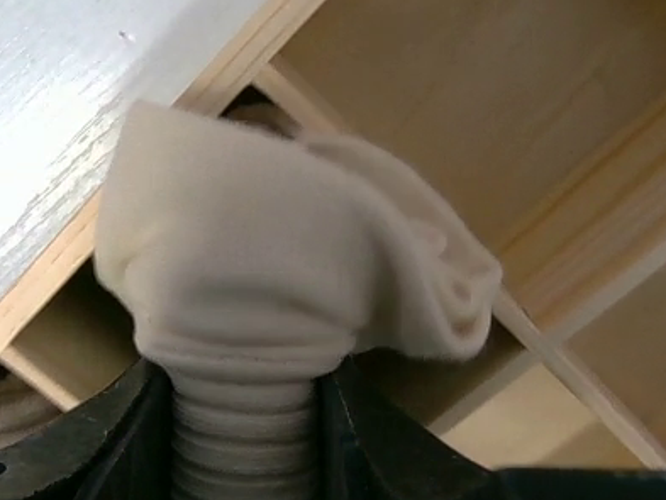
[request] I wonder if the spot at pixel x=178, y=409 is further away from the camera than the spot at pixel x=612, y=9. Write 1 for yes and 0 for no.
[reply] 0
[request] Please report the distance between the lens and the spot at pixel x=475, y=253. I need it in inches.
[reply] Maybe 4.6 in.
[request] I need to know: is the spot at pixel x=48, y=87 over 3 in from the camera? Write 1 for yes and 0 for no.
[reply] 1
